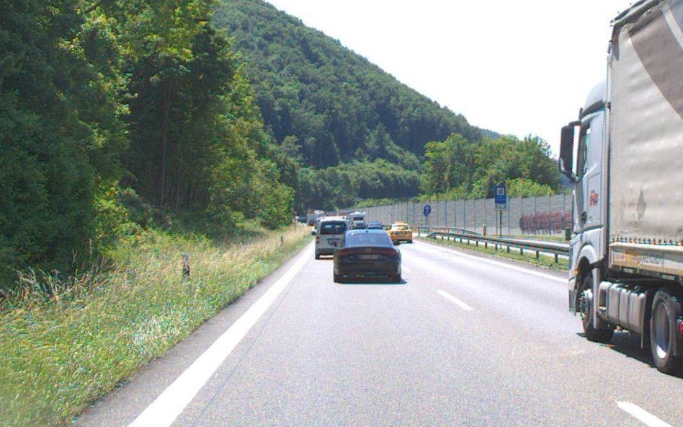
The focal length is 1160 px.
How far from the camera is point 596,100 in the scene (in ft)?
52.9

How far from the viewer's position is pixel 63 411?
900 cm

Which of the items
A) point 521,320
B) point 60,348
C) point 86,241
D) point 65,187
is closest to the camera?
point 60,348

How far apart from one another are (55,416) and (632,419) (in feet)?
14.9

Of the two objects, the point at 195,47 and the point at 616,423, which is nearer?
the point at 616,423

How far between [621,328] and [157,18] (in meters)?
58.3

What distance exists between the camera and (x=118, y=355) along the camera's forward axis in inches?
455

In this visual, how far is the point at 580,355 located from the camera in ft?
46.3

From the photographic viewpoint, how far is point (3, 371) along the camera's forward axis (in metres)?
8.78

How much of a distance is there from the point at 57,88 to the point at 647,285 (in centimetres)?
1434

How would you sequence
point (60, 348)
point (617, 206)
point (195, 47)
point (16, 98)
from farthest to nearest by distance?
point (195, 47) → point (16, 98) → point (617, 206) → point (60, 348)

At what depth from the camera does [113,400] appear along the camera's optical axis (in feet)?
34.0

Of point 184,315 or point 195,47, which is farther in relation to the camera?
point 195,47

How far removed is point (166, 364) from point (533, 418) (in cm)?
504

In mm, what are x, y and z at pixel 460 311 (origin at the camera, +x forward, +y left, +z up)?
(21399, -2197, -1716)

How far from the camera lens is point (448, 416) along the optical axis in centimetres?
939

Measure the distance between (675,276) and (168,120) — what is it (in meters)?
66.8

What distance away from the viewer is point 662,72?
41.5ft

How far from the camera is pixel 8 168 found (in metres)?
21.1

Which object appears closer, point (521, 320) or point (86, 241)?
point (521, 320)

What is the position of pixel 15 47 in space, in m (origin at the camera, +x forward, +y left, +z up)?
(22.71, 6.33, 3.06)

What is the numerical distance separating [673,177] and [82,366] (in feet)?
20.7

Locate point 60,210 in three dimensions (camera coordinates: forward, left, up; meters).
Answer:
(24.46, 5.89, 0.05)
